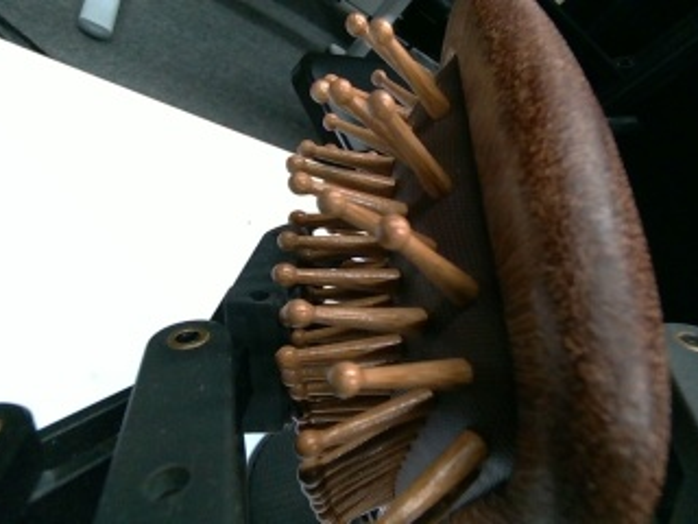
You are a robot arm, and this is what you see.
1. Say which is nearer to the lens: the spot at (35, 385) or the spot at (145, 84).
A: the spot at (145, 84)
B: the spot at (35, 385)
B
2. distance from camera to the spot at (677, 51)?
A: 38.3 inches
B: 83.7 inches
A
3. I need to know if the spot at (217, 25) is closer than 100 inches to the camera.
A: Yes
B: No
A
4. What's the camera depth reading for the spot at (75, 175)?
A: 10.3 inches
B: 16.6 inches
A
